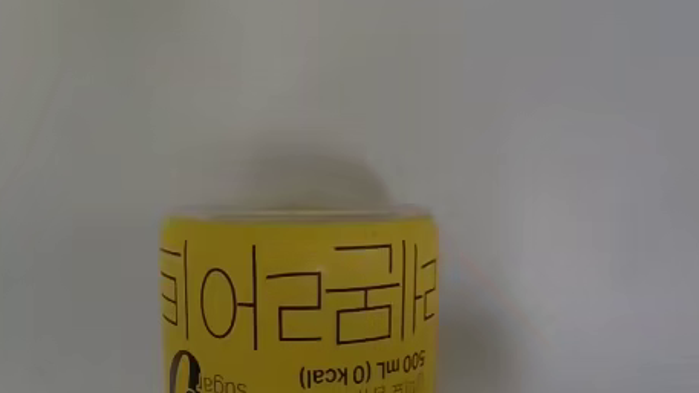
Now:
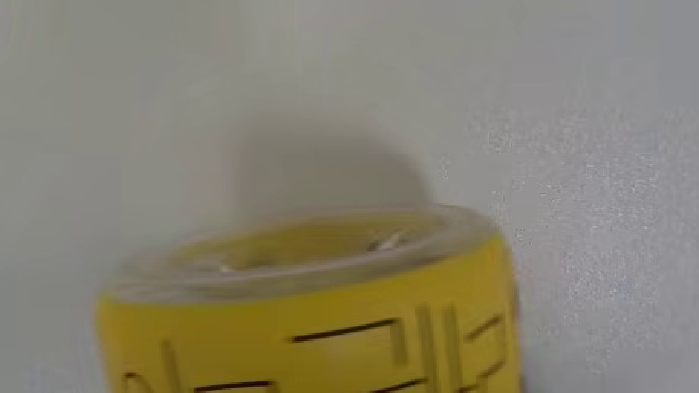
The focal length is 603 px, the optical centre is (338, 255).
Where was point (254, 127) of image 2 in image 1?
[192, 145]
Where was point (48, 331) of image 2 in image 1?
[31, 292]
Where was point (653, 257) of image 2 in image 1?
[475, 246]
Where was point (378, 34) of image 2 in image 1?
[282, 83]
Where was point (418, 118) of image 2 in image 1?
[309, 142]
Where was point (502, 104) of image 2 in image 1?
[368, 134]
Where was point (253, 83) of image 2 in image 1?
[192, 113]
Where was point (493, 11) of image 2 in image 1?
[362, 70]
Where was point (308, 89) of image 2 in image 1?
[232, 119]
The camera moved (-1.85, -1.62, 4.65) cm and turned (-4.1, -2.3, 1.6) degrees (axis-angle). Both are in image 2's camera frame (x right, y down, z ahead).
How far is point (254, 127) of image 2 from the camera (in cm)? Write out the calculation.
Match in image 1: (192, 145)
Lens distortion: small
Without the rotation = (192, 145) rotated by (4.1, 2.3, -1.6) degrees = (212, 105)
Disparity in x = 212 - 254 = -42 px
Pixels from centre = 212 - 338 = -126 px
Depth = (focal length * move right - pixels from centre * move ahead) / disparity = (603 * (-1.85) - (-126) * 4.65) / (-42) = (-1115.55 - (-585.9)) / (-42) = -529.65 / (-42) = 12.6 cm
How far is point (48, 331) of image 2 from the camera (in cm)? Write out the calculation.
Match in image 1: (31, 292)
Lens distortion: small
Without the rotation = (31, 292) rotated by (4.1, 2.3, -1.6) degrees = (62, 257)
Disparity in y = 257 - 331 = -74 px
Pixels from centre = 257 - 255 = 2 px
Depth = (focal length * move down - pixels from centre * move ahead) / disparity = (603 * (-1.62) - 2 * 4.65) / (-74) = (-976.86 - 9.3) / (-74) = -986.16 / (-74) = 13.3 cm
